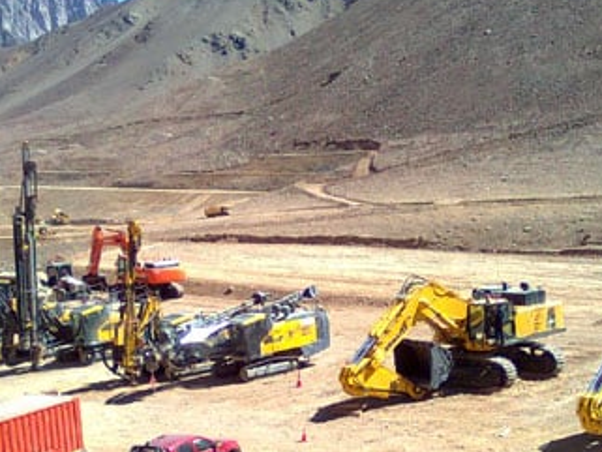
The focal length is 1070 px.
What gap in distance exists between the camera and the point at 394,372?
2193 cm

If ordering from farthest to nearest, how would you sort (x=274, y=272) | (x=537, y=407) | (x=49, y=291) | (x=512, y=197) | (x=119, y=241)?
(x=512, y=197) → (x=274, y=272) → (x=49, y=291) → (x=119, y=241) → (x=537, y=407)

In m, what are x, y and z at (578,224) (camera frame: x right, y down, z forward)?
(12.08, -0.08, 46.59)

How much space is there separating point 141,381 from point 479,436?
9.28 metres

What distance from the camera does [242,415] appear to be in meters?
21.3

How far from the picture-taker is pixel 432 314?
21.4 metres

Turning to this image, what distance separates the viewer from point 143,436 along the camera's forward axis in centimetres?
2019

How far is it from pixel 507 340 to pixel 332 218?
33.7 meters

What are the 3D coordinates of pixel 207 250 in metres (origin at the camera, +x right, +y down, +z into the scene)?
(-4.30, 1.13, 49.43)

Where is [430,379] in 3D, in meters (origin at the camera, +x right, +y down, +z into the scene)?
(2.59, 3.07, 21.30)

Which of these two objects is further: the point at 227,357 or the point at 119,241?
the point at 119,241

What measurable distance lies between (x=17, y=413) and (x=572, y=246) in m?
31.6

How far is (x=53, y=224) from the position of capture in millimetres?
68258

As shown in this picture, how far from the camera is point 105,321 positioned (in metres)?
28.8

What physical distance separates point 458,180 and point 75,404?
48711mm

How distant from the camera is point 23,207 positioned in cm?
2843

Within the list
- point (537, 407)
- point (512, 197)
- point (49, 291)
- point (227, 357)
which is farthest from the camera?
point (512, 197)

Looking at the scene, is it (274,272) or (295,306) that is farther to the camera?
(274,272)

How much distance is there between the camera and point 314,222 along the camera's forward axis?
54631 millimetres

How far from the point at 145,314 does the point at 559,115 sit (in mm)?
52482

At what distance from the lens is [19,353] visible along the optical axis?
28449 mm

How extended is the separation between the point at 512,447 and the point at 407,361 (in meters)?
4.28

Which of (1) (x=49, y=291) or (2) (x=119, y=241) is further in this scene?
(1) (x=49, y=291)
